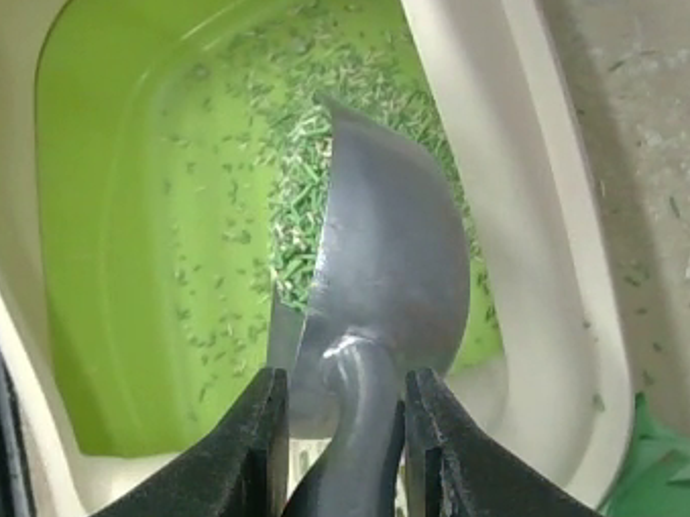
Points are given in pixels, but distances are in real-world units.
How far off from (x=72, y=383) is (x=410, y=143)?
0.881 ft

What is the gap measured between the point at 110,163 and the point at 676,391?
348 mm

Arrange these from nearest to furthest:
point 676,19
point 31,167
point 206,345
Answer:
1. point 676,19
2. point 31,167
3. point 206,345

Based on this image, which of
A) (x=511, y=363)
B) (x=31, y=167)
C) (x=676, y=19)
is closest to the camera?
(x=511, y=363)

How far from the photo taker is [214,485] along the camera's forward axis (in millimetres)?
89

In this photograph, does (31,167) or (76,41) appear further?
(76,41)

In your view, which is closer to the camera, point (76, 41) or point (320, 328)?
point (320, 328)

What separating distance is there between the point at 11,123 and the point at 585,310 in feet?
1.012

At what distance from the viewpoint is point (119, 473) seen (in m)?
0.370

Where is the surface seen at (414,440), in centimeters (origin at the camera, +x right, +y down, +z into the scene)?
(1.0, 2.7, 11.8)

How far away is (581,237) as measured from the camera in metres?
0.292

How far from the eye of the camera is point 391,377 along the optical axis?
15.0 centimetres

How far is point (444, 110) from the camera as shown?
11.04 inches

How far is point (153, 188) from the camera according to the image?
50.7 cm

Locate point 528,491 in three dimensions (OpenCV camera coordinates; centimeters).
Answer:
(2.0, 2.6, 8.7)

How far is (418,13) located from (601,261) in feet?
0.361

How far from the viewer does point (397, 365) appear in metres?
0.161

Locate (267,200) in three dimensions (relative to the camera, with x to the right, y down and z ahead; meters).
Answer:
(-0.045, -0.033, 0.464)

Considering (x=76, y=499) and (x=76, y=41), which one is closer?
(x=76, y=499)

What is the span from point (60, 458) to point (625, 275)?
0.897 feet

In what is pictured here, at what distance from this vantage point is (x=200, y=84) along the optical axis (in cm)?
51.2

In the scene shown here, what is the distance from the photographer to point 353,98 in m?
0.454

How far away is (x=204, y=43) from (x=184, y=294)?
0.525 feet
